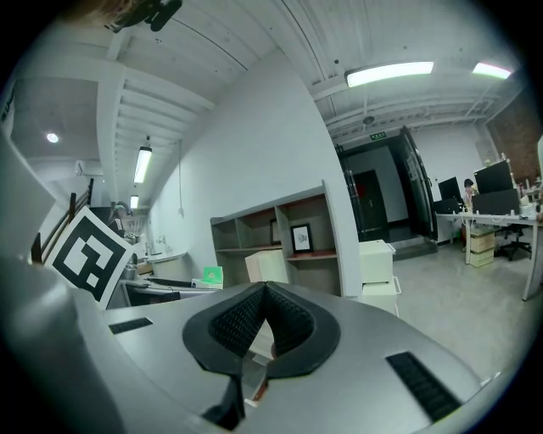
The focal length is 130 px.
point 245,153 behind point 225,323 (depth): 33 in
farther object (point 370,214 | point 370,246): point 370,214
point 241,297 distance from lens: 3 in
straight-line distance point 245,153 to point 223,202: 17 in
